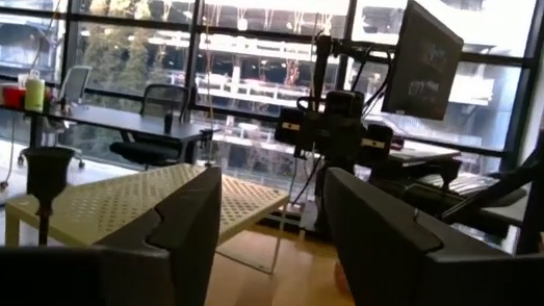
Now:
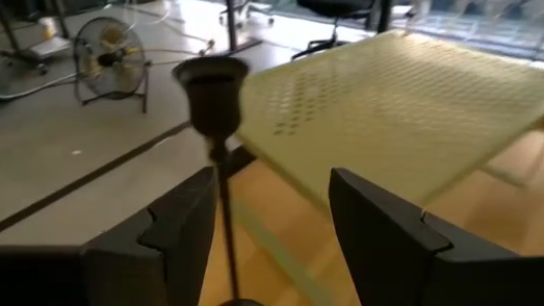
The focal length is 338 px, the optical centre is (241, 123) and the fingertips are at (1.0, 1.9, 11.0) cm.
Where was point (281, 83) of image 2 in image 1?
[95, 193]
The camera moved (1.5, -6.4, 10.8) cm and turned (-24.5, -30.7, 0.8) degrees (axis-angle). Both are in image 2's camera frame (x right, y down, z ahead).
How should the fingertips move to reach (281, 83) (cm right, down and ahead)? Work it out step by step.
Match in image 1: (95, 193)
Lens distortion: small
With the camera's turn undone = (95, 193) rotated by (24.5, 30.7, -0.8) degrees = (287, 44)
Disparity in y = 44 - 83 = -39 px
Pixels from centre = 44 - 123 = -79 px
Depth = (focal length * move down - pixels from centre * move ahead) / disparity = (338 * (-6.4) - (-79) * 10.8) / (-39) = (-2163.2 - (-853.2)) / (-39) = -1310 / (-39) = 33.6 cm
Right of the camera = (x - centre x) * depth / focal length = (281 - 241) * 33.6 / 338 = 4.0 cm
Down from the camera = (y - centre y) * depth / focal length = (83 - 123) * 33.6 / 338 = -4.0 cm
From the fingertips = (right, down, depth) - fingertips = (4.0, -4.0, 33.6) - (1.0, 1.9, 11.0) = (3.0, -5.9, 22.6) cm
Is that point where the fingertips would close? no
